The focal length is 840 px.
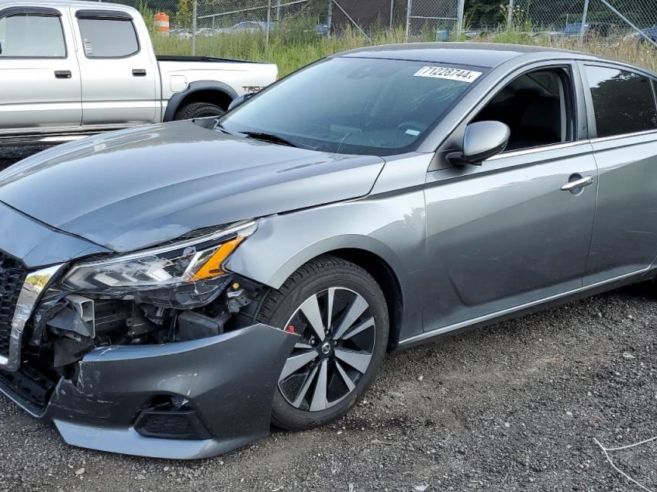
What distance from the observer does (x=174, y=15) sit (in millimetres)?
21344

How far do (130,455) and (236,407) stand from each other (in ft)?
1.49

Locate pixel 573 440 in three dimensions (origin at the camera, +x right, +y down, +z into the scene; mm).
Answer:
(1063, 845, 3656)

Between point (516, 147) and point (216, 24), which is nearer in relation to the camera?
point (516, 147)

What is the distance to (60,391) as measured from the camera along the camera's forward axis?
10.3 feet

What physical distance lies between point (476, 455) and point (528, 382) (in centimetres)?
86

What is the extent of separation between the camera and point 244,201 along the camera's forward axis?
3349 millimetres

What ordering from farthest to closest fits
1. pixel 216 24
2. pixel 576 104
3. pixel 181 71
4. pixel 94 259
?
pixel 216 24 > pixel 181 71 > pixel 576 104 > pixel 94 259

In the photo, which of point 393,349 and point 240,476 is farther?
point 393,349

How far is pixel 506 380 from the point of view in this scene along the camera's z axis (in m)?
4.23

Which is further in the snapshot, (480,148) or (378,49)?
(378,49)

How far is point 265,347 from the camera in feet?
10.5

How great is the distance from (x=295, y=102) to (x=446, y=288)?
1439mm

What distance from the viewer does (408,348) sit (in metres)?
3.88

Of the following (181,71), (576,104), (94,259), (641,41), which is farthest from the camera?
(641,41)

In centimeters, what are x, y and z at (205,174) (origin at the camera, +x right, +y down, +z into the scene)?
(-53, -31, 365)

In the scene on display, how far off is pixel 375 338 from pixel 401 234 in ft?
1.54

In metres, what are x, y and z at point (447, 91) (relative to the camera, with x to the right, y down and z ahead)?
(0.59, -0.77, 4.20)

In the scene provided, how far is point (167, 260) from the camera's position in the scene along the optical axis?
3157 mm

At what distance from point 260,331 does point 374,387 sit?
1.05 m

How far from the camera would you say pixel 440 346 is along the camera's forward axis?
4612mm

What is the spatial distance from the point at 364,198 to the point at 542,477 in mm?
1346

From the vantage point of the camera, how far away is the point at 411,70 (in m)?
4.48
